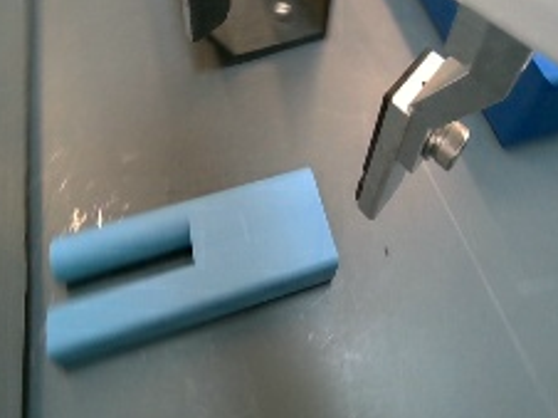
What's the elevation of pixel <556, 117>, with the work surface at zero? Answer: Around 19 millimeters.
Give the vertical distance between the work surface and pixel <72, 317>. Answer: Around 19 millimeters.
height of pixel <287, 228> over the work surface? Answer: Around 20 millimeters.
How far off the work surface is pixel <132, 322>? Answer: Around 19 millimeters.
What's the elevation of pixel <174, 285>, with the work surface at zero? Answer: Around 19 millimeters.
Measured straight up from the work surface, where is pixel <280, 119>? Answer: Around 0 millimeters.
